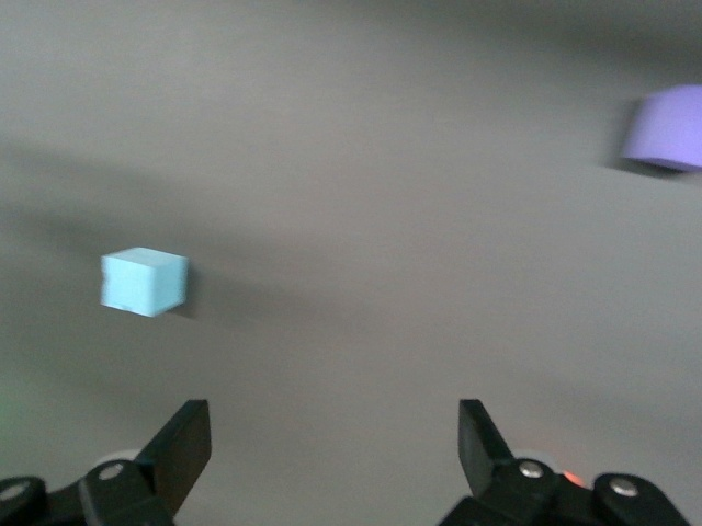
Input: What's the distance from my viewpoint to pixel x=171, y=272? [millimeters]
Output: 496
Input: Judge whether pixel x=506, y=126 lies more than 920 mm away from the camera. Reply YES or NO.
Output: NO
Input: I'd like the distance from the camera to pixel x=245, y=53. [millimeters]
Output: 447
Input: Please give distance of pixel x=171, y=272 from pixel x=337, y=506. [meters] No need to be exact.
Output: 0.37
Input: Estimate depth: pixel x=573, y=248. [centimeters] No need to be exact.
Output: 44
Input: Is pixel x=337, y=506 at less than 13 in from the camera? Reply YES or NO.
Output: NO
